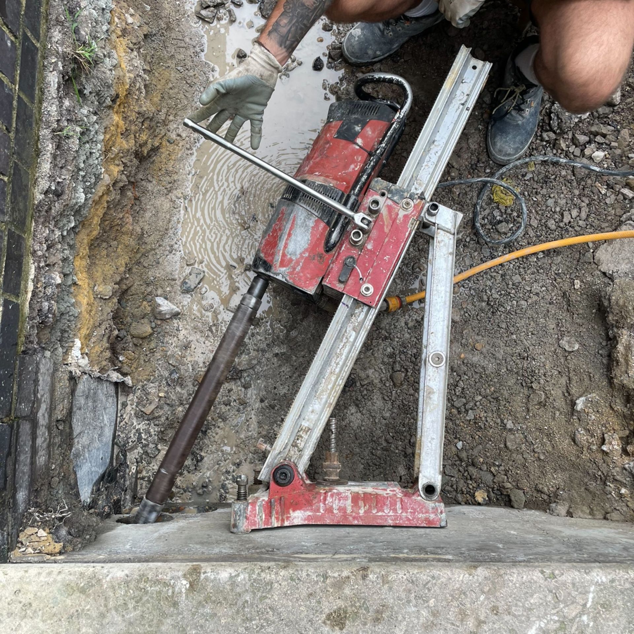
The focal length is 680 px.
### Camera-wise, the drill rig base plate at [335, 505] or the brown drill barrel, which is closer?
The drill rig base plate is in front.

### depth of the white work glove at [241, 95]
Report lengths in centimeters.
Around 155 centimetres.

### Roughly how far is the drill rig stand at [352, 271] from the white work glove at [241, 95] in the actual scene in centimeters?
Close to 48 centimetres.

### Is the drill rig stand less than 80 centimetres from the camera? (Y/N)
N

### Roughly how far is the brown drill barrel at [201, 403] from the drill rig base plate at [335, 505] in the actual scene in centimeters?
Close to 42 centimetres.

